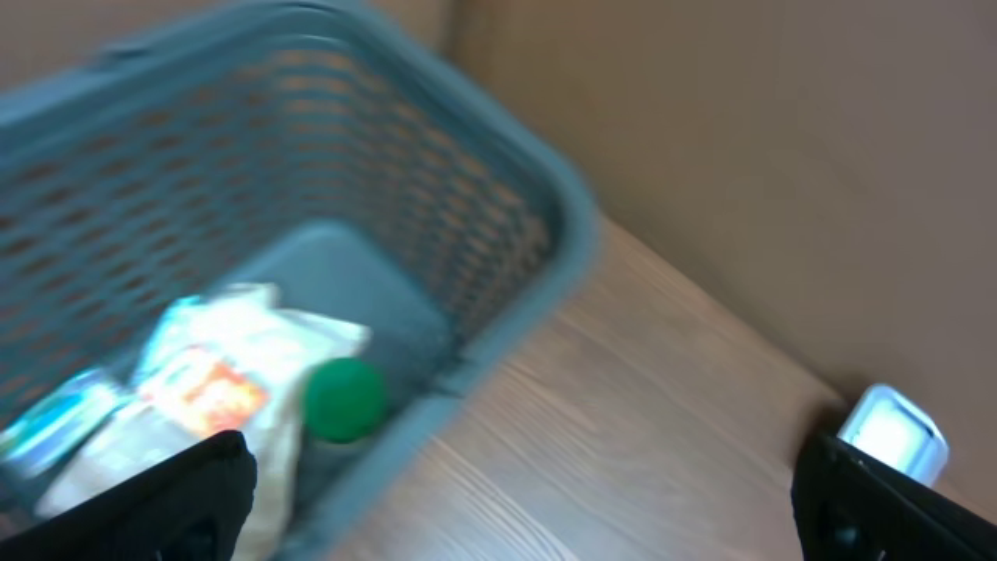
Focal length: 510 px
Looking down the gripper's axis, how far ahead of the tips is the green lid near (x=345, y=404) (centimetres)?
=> 24.5
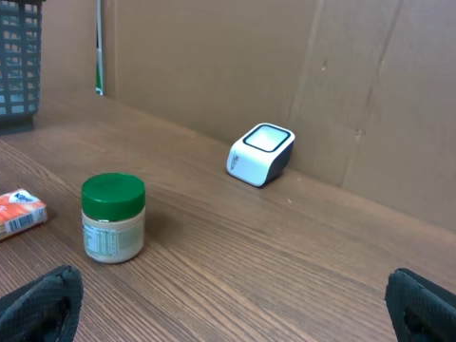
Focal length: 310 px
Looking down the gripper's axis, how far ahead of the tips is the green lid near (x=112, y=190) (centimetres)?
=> 21.8
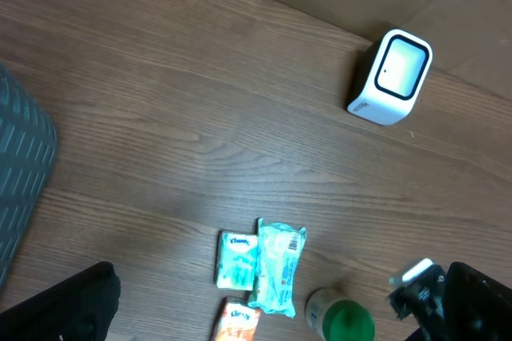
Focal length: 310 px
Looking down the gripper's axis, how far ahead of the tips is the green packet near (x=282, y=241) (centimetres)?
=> 28.4
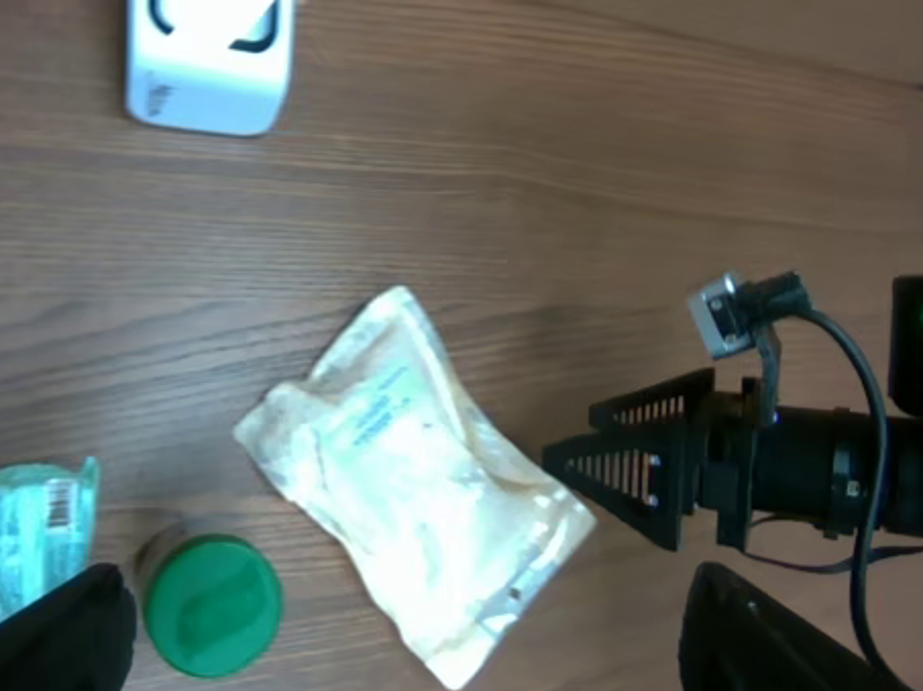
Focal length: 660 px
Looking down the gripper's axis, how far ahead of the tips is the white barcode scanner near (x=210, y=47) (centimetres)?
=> 33.7
